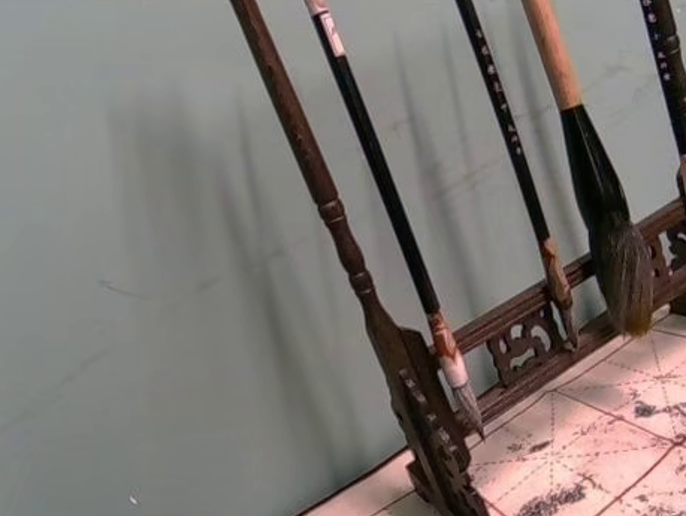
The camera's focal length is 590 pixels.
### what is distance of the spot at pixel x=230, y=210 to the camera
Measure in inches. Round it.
It's roughly 17 inches from the lens.

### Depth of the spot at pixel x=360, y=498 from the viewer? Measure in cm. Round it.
The depth is 45 centimeters.

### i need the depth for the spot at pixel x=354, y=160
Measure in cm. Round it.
I'd estimate 47 centimeters.

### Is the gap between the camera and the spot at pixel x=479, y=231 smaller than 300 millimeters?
Nope.

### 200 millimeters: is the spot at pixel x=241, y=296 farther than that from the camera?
Yep.

